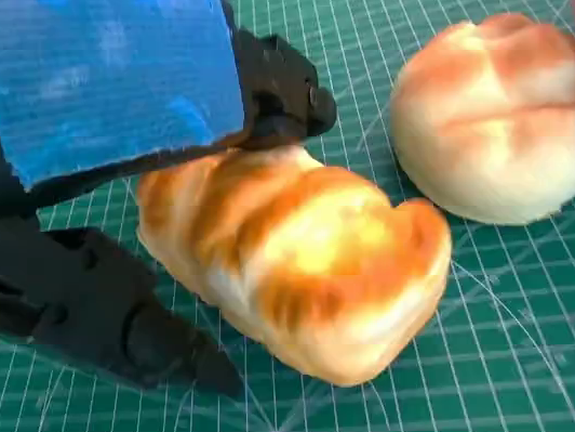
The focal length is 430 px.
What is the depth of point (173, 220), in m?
0.125
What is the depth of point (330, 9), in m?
0.253
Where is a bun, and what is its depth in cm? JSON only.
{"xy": [496, 116], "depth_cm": 13.4}
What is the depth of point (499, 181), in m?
0.134
